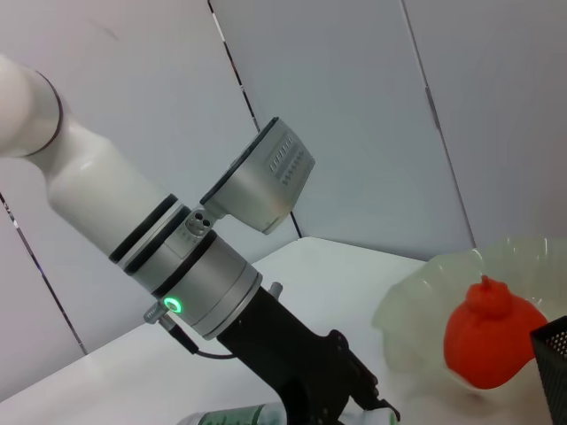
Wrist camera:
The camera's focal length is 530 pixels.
Along the optical axis, the surface at (221, 75) is offset behind the surface at (380, 320) by forty-one centimetres.
The distance between the camera and the surface at (299, 293) comes out to seventy-four centimetres.
The surface at (299, 293) and the surface at (435, 234) sit about twenty centimetres from each other.
Of the surface at (553, 160) and the surface at (435, 234), the more remote from the camera is the surface at (435, 234).
